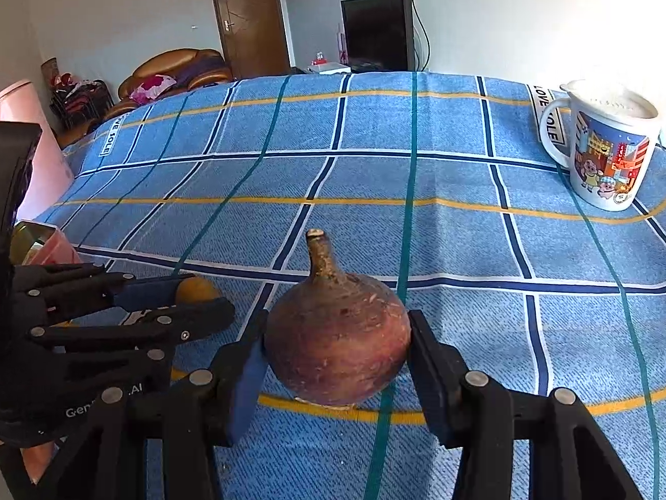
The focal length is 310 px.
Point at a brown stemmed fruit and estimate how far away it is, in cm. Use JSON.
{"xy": [338, 344], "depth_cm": 8.4}
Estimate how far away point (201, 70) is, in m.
2.917
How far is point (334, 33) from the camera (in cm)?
236.0
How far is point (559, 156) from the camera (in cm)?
24.2
